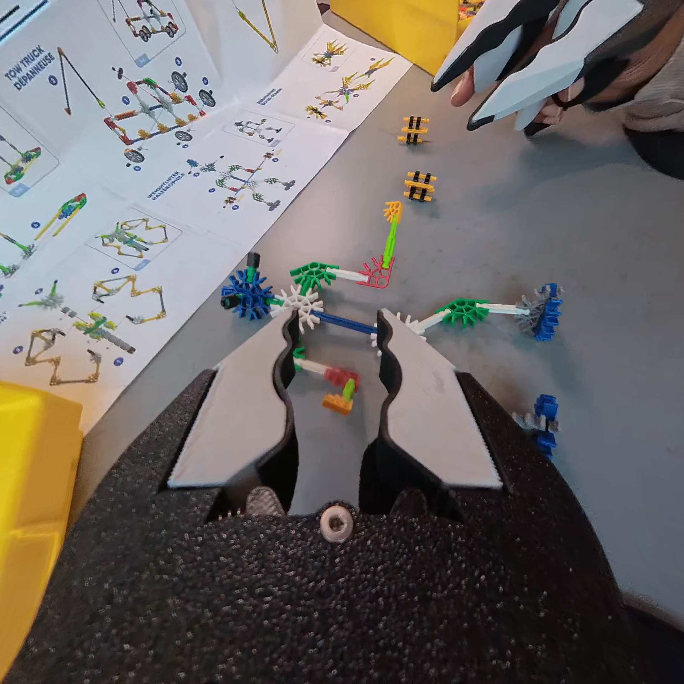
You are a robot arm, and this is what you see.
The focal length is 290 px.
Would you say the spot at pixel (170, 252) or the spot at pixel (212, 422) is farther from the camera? the spot at pixel (170, 252)
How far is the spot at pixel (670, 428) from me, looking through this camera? approximately 17.6 cm
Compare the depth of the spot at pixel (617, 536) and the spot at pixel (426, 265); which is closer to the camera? the spot at pixel (617, 536)
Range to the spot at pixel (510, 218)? approximately 25.6 cm
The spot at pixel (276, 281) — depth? approximately 23.7 cm
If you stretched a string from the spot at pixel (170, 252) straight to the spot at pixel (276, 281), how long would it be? approximately 10.3 cm
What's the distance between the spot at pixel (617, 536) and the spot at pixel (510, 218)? approximately 23.7 cm
